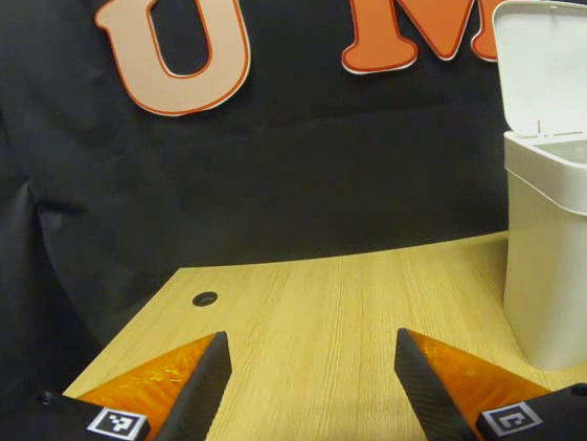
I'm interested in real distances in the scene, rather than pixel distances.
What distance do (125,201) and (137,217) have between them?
4.5 cm

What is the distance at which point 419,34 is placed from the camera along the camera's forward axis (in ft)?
1.288

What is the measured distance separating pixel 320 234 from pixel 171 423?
1.824 ft

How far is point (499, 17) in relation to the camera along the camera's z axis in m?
0.265

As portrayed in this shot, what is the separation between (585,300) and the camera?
22.2cm

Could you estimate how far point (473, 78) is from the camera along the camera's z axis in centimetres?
42.1

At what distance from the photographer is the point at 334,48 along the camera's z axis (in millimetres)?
423

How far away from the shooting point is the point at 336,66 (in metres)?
0.440

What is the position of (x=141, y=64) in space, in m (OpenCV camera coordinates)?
(-0.250, -0.278, 0.447)

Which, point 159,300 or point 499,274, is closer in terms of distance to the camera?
point 499,274

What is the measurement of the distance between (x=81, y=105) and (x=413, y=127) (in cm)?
58.0

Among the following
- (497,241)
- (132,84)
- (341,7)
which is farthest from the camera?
(497,241)

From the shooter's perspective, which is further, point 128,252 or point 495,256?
point 128,252

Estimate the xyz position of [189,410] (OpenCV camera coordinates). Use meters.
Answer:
(-0.034, 0.071, 0.090)

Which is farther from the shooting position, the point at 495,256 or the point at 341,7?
the point at 495,256

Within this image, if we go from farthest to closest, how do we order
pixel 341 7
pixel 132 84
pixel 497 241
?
1. pixel 497 241
2. pixel 132 84
3. pixel 341 7

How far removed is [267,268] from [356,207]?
0.237 m

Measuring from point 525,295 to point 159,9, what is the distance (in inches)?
27.00

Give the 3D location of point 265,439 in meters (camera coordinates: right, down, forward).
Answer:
(-0.036, 0.285, 0.306)

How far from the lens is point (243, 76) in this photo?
0.453 metres

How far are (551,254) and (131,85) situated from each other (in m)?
0.632

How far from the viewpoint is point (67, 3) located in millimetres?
382

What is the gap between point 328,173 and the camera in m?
0.549
